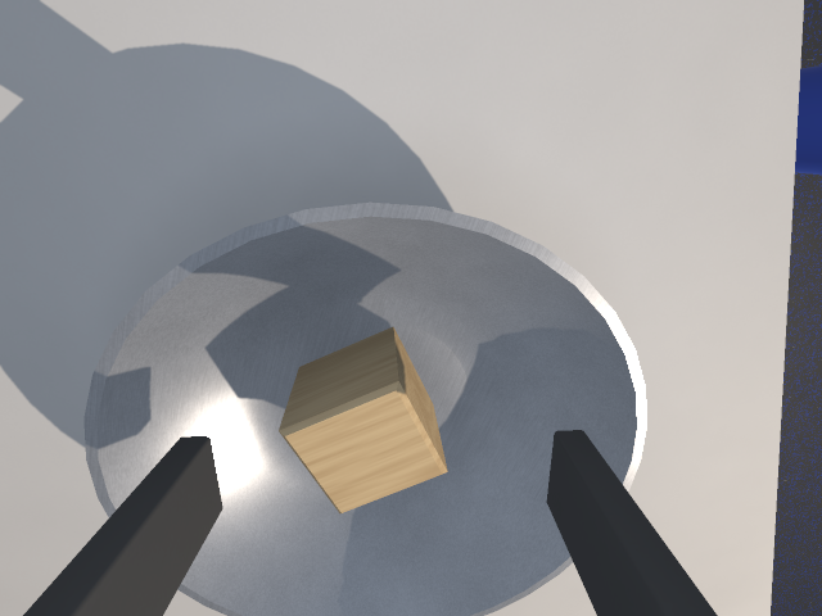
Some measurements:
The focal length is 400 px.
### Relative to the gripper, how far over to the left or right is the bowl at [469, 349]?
Should be 2.8 cm right.

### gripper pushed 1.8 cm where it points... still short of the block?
No

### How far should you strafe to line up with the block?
From here, 0.6 cm left.

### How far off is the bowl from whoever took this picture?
Somewhere near 14.4 cm.

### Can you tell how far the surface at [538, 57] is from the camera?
The depth is 11.4 cm.

